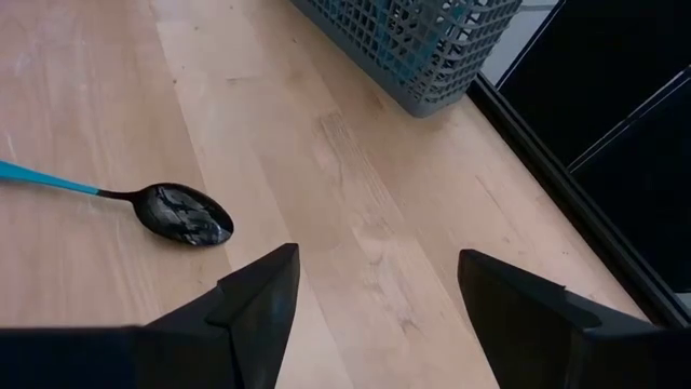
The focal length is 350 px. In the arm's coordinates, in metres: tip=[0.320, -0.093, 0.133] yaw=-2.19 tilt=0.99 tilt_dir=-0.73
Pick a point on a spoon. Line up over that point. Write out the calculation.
Spoon: pixel (178, 212)
Where the gripper would land: (327, 352)
Error right in the picture ~ -0.107 m
Error up in the picture ~ 0.080 m
Picture right, in the arm's axes = (cos(yaw), sin(yaw)) = (cos(-2.19), sin(-2.19)) = (-0.580, -0.814)
Picture up, in the arm's axes = (-sin(yaw), cos(yaw)) = (0.814, -0.580)
Move = error right * picture right + error up * picture up = -0.107 * (-0.580, -0.814) + 0.080 * (0.814, -0.580) = (0.127, 0.041) m
New position = tip + move = (0.320, -0.093) + (0.127, 0.041) = (0.447, -0.052) m
Length of the move = sqrt(0.127**2 + 0.041**2) = 0.133 m
Lined up before moving (within 0.02 m)? 0.133 >= 0.02, so no
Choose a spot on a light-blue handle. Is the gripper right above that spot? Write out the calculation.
Light-blue handle: pixel (13, 172)
Where the gripper would land: (327, 352)
Error right in the picture ~ -0.217 m
Error up in the picture ~ 0.097 m
Picture right, in the arm's axes = (cos(yaw), sin(yaw)) = (cos(-2.19), sin(-2.19)) = (-0.580, -0.814)
Picture up, in the arm's axes = (-sin(yaw), cos(yaw)) = (0.814, -0.580)
Move = error right * picture right + error up * picture up = -0.217 * (-0.580, -0.814) + 0.097 * (0.814, -0.580) = (0.205, 0.120) m
New position = tip + move = (0.320, -0.093) + (0.205, 0.120) = (0.525, 0.027) m
Length of the move = sqrt(0.205**2 + 0.120**2) = 0.238 m
Lined up (within 0.02 m)? 0.238 >= 0.02, so no
